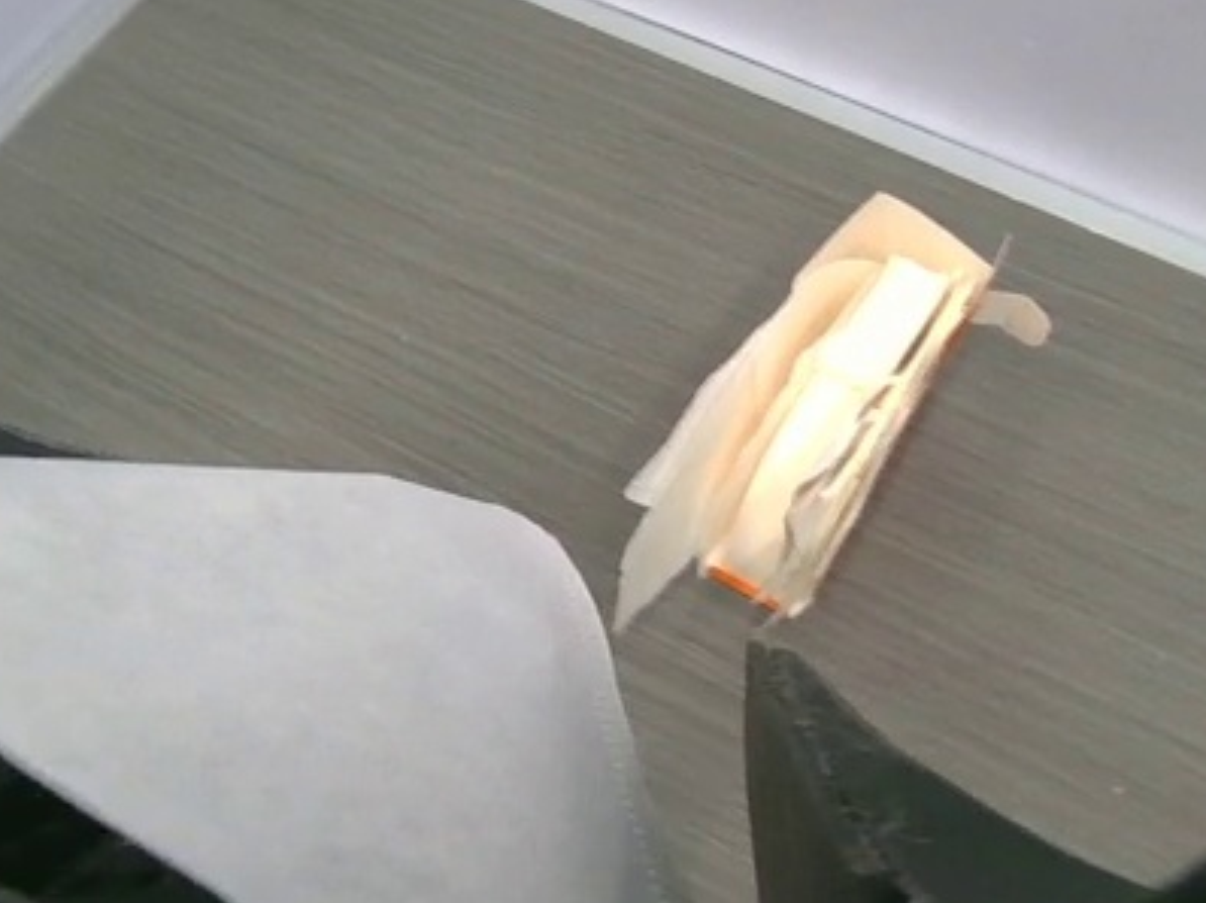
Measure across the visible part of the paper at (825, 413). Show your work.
Physical size ≈ 17.6 cm
Endpoints: (692, 563), (971, 251)
Size in pixels = √((971 - 692)² + (563 - 251)²) = 419 px
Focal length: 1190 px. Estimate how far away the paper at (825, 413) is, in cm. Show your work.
Depth = focal length × physical size / size in pixels = 1190 × 17.6 / 419 = 50.0 cm
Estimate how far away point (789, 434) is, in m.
0.472
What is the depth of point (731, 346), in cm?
59.2
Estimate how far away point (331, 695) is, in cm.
10.1
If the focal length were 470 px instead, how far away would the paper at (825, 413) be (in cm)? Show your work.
Depth = focal length × physical size / size in pixels = 470 × 17.6 / 419 = 19.7 cm
